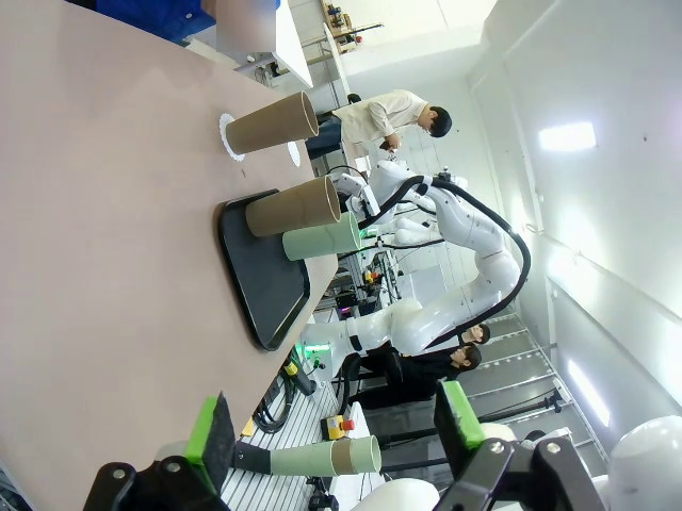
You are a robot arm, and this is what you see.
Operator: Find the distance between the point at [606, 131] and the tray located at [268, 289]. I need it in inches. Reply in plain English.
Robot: Somewhere around 115.8 inches.
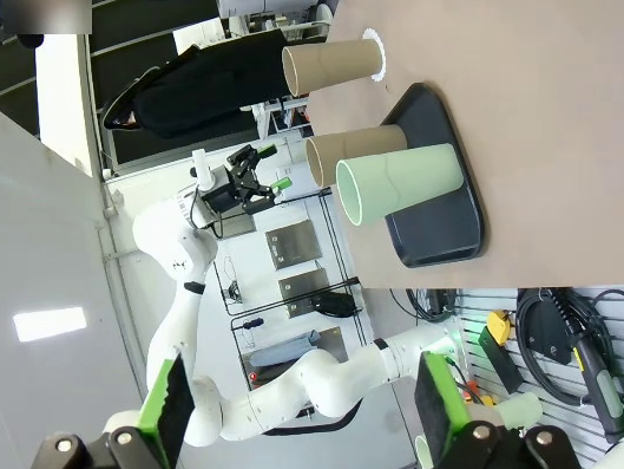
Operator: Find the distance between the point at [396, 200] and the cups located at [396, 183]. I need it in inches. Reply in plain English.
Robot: Somewhere around 0.9 inches.
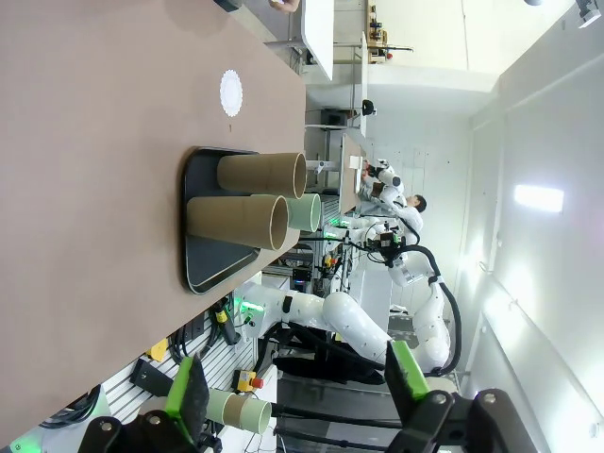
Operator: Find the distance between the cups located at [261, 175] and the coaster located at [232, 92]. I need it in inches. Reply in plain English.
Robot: Somewhere around 8.1 inches.
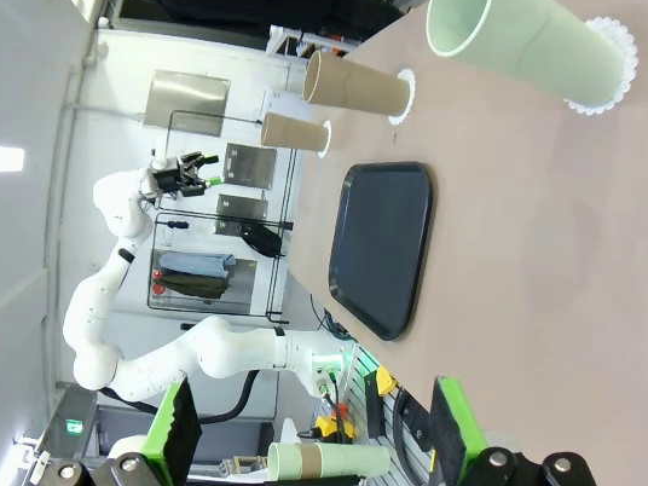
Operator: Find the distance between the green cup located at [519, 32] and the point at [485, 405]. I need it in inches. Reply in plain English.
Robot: Somewhere around 14.0 inches.
